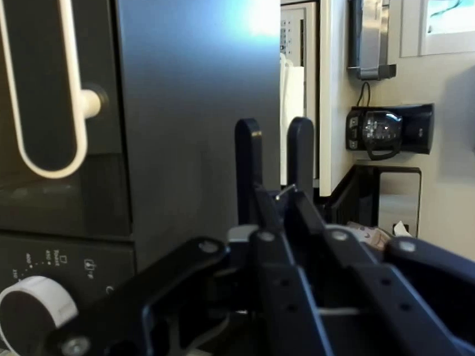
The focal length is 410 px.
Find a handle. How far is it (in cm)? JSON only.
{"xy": [54, 105], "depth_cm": 14.0}
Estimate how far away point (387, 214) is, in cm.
180.3
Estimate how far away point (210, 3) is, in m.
0.230
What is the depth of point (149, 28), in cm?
18.4
